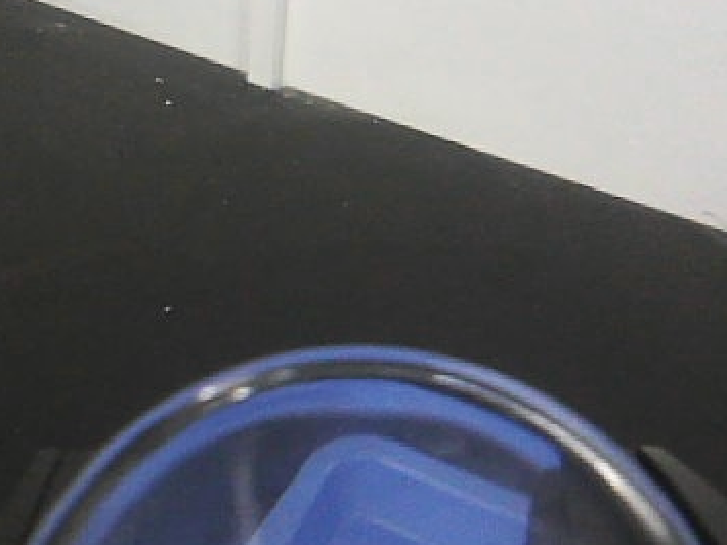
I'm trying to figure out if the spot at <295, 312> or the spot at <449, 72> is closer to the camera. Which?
the spot at <295, 312>
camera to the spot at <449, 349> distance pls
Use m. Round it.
approximately 0.59 m
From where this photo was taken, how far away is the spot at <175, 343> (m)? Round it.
approximately 0.56 m
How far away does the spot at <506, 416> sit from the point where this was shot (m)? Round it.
approximately 0.10 m
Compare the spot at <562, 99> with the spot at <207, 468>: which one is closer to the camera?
the spot at <207, 468>
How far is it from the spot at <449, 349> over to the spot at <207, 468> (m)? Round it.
approximately 0.49 m
